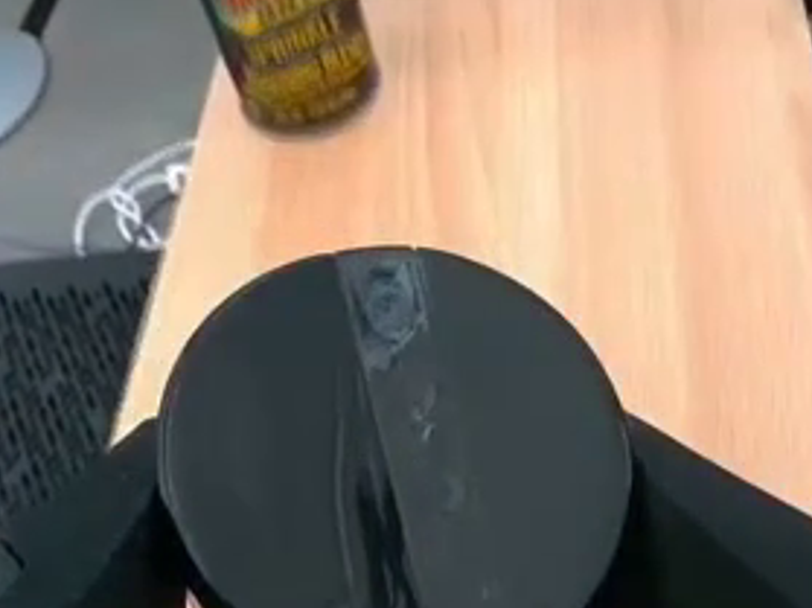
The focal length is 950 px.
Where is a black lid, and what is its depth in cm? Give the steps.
Location: (397, 464)
Edges: (161, 475), (630, 475)
Span in the image = 630 - 161 = 469 px
Actual span ≈ 4.4 cm
Distance = focal length * actual span / span in the image = 950 * 4.4 / 469 = 8.9 cm
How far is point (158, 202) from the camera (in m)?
1.604
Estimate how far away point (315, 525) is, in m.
0.083
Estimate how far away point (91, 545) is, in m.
0.072
